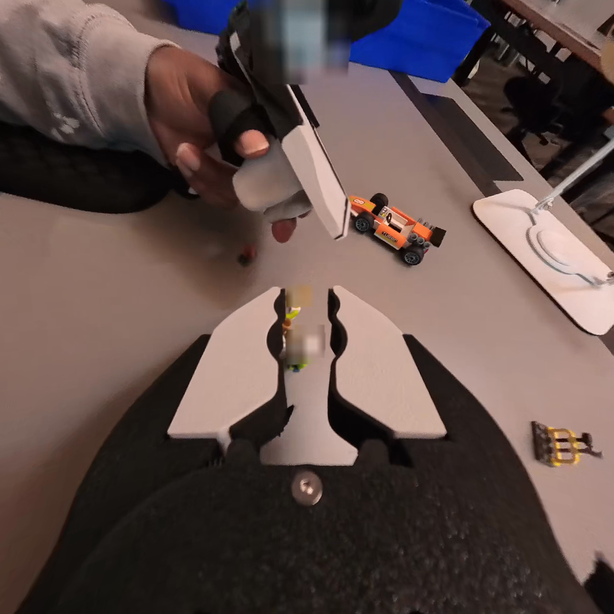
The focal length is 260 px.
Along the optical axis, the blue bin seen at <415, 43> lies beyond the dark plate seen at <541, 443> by 0.275 m.
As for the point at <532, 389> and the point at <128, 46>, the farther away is the point at <532, 389>.
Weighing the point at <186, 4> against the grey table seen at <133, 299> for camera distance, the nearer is the grey table seen at <133, 299>.
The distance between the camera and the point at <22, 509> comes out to 0.130 m.
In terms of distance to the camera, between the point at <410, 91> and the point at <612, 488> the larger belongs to the point at <410, 91>.
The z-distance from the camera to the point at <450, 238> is 0.326 m.
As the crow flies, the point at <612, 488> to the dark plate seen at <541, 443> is 0.074 m.
